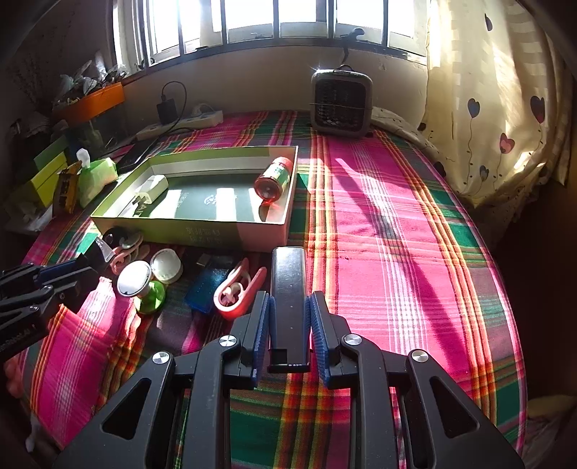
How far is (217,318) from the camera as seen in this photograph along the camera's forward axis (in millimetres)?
151

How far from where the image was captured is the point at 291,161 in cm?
26.7

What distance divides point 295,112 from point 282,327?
55.3cm

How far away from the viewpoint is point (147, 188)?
243 millimetres

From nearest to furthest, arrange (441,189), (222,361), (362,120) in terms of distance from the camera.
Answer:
(222,361)
(441,189)
(362,120)

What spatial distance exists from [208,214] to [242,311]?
126 mm

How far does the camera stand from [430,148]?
0.382 metres

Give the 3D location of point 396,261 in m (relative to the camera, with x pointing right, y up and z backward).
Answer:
(0.098, -0.017, -0.181)

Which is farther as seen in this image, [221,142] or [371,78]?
[371,78]

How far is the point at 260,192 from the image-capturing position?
23.0 centimetres

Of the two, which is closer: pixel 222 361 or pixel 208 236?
pixel 222 361

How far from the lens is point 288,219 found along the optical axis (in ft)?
0.640

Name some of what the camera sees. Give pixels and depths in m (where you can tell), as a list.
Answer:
- white lid (167, 266): 0.167 m
- small heater (341, 103): 0.337 m
- red bottle (274, 179): 0.217 m
- round mirror (134, 278)
- dark bar (289, 289): 0.123 m
- green box (224, 235): 0.181 m

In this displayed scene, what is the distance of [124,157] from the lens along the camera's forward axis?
37.9 centimetres

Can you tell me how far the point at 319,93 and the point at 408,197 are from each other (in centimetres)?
25.3

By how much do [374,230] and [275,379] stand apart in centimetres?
16.1

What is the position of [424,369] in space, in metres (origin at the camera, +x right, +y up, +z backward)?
(0.048, -0.044, -0.057)

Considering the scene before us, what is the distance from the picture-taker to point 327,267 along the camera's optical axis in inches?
7.11
